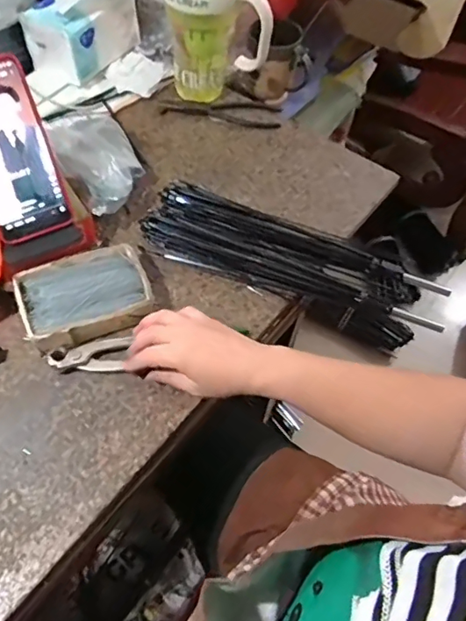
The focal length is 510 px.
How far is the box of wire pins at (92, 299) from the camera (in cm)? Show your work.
Opposite edges: (20, 317), (147, 276)
Actual size: about 14.0 cm
Apparent size = sqrt((147 - 20)^2 + (317 - 276)^2) = 133 px
Depth = focal length * actual size / apparent size = 510 * 14.0 / 133 = 53.7 cm
